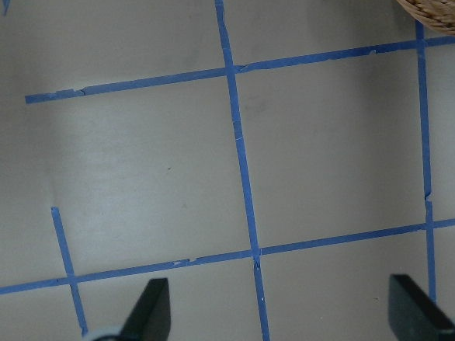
Query: The wicker basket seen at (x=453, y=1): does the gripper go up or down in its camera picture to point straight at it? Reply in plain English.
Result: Direction: up.
Query: How far apart sideways are the gripper tips and the wicker basket seen at (x=453, y=1), and in what direction? A rough figure will do. Reply in plain English.
Result: Roughly 225 mm right for the wicker basket seen at (x=453, y=1).
Query: fingertips to the wicker basket seen at (x=453, y=1), forward component along the approach axis only? A rough figure will do. Reply in plain English.
Result: About 286 mm along the axis.
